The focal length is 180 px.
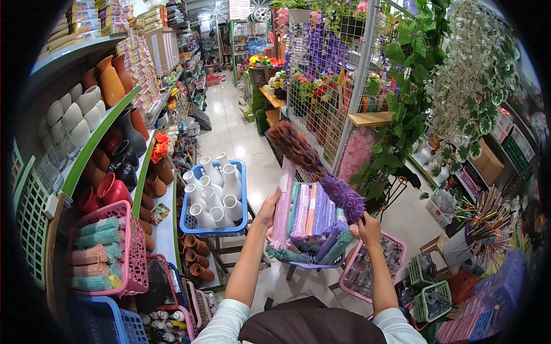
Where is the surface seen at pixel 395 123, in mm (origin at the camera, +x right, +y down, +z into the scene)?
(539, -240, 695)

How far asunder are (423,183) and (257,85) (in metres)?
2.626

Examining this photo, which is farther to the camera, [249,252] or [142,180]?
[142,180]

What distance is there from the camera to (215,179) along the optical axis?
0.861 m

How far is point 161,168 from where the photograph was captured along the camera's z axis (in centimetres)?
98.5

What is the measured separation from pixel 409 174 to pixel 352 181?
1.619 metres

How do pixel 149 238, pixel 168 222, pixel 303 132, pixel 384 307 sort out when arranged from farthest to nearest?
pixel 303 132 → pixel 168 222 → pixel 149 238 → pixel 384 307

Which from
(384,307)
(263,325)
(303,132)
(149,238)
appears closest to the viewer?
(263,325)

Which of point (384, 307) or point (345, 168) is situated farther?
point (345, 168)

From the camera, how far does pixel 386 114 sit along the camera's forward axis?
795 mm

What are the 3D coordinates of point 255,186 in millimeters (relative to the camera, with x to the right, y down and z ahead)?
(-317, 151, 2047)

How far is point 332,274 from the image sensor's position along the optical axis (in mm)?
1233

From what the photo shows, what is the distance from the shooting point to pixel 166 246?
818mm

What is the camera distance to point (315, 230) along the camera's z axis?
73.0 cm

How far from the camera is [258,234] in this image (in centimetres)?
45.4

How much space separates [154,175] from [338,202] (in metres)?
1.136

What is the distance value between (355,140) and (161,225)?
1.258 m

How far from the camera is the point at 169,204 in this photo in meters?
1.002

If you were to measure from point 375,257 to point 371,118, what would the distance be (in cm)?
63.1

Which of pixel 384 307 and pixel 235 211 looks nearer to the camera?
pixel 384 307

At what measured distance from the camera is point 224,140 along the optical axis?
2407mm

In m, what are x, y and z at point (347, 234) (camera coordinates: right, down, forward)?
(0.233, 0.222, 0.581)

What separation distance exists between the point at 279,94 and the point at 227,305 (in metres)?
1.839
